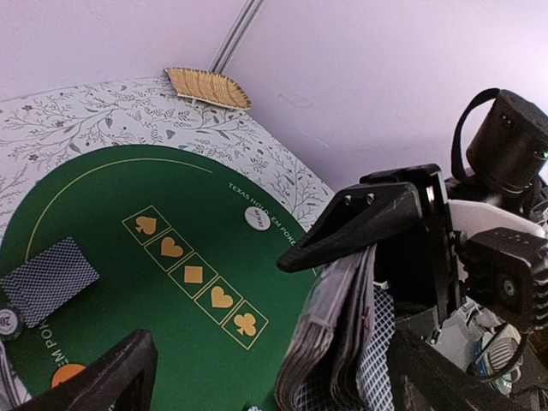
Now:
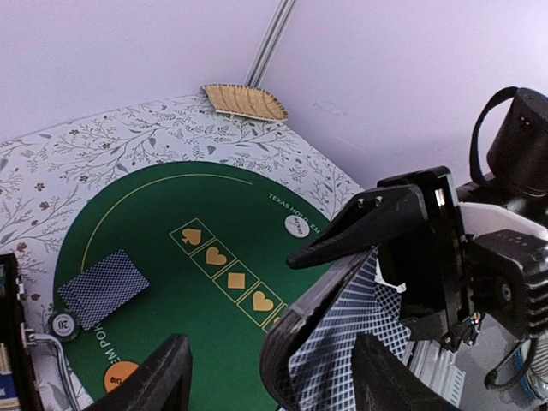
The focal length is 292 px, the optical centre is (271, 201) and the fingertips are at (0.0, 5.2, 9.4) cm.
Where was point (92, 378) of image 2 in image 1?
[38, 383]
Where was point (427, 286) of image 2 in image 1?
[416, 282]
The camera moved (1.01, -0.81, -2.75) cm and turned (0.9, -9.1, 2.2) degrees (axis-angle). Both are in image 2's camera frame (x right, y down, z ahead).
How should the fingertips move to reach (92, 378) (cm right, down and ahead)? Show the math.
In image 1: (38, 383)
Lens distortion: too large to triangulate
Depth by eye ≈ 22.5 cm
Right of the camera ≈ -18.5 cm
Down from the camera ≈ 18.4 cm
From the fingertips = (right, down, depth) − fingertips = (-18.5, 18.4, 22.5) − (0.0, 5.2, 9.4) = (-18.5, 13.2, 13.1) cm
Would closing now pinch that exact spot? no
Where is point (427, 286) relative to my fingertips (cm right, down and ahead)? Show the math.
In image 1: (416, 282)
Lens distortion: large, but it has little effect on this depth
Corrected for the turn = (416, 282) rotated by (-0.9, 9.1, -2.2) degrees = (484, 288)
Shift in x = 484 − 427 = 57 px
Pixels from centre = 484 − 271 = 213 px
Depth = (focal length × move right − pixels from centre × move ahead) ÷ shift = (292 × 1.01 − 213 × (-2.75)) ÷ 57 = (294.92 − (-585.75)) ÷ 57 = 880.67 ÷ 57 = 15.5 cm
Right of the camera ≈ 9.5 cm
Down from the camera ≈ 5.1 cm
From the fingertips = (right, down, depth) − fingertips = (9.5, 5.1, 15.5) − (0.0, 5.2, 9.4) = (9.5, -0.1, 6.1) cm
Would closing now pinch that exact spot? no
